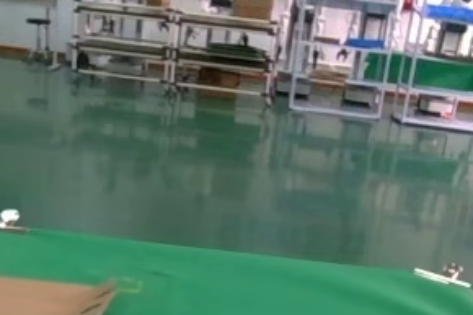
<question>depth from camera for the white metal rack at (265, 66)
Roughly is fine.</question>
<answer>6.38 m</answer>
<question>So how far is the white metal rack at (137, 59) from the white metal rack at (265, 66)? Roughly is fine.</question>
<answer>1.32 m</answer>
